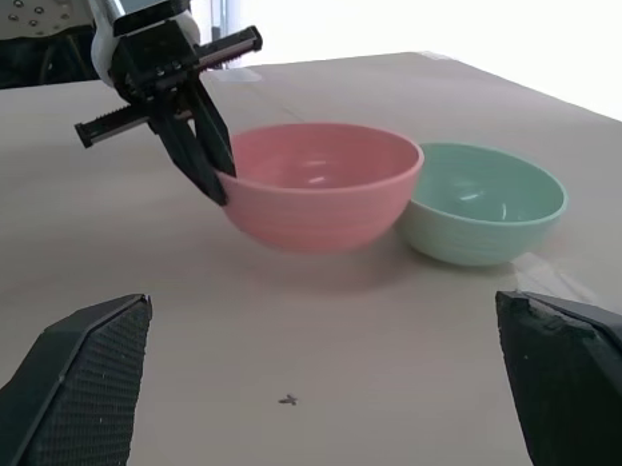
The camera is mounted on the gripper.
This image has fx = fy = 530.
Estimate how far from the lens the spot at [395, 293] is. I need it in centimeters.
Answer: 35.4cm.
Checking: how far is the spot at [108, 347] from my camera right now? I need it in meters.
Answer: 0.078m.
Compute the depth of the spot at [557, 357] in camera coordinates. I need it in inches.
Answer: 3.2in.
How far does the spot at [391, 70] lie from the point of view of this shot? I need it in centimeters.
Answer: 84.9cm.
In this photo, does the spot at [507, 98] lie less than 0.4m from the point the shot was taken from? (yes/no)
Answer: No.
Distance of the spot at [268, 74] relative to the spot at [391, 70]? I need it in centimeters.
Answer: 20.5cm.
